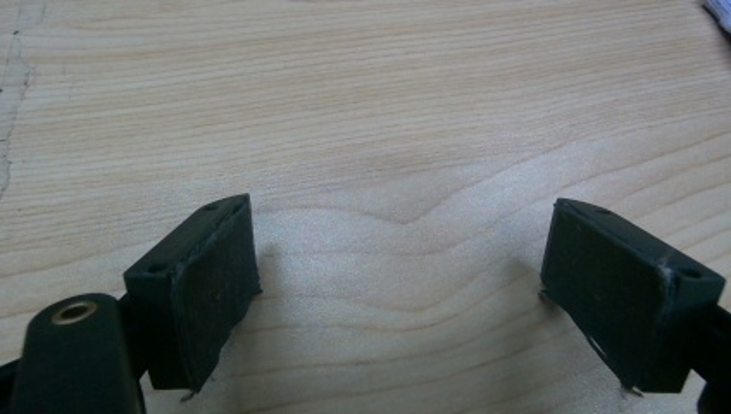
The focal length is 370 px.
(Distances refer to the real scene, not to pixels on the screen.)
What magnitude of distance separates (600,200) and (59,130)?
174mm

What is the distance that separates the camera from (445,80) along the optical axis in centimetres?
13.3

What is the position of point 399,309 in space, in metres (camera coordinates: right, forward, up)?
(0.009, 0.097, -0.027)

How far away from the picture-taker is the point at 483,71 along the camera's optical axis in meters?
0.135

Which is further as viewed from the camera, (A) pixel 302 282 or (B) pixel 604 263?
(A) pixel 302 282

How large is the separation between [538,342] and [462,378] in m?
0.022

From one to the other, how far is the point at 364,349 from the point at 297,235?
0.036m

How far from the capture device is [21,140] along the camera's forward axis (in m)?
0.120

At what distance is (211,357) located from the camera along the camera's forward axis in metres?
0.069

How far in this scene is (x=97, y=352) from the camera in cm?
5.0

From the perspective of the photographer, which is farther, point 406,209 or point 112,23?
point 112,23

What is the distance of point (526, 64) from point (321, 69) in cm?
7.6

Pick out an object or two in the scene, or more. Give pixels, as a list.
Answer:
- sock (719, 9)

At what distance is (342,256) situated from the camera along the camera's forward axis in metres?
0.103

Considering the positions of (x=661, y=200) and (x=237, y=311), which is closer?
(x=237, y=311)

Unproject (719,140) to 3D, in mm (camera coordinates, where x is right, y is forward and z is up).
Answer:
(117, 122, 22)

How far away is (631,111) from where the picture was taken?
0.127m

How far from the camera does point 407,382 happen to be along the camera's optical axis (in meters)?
0.089
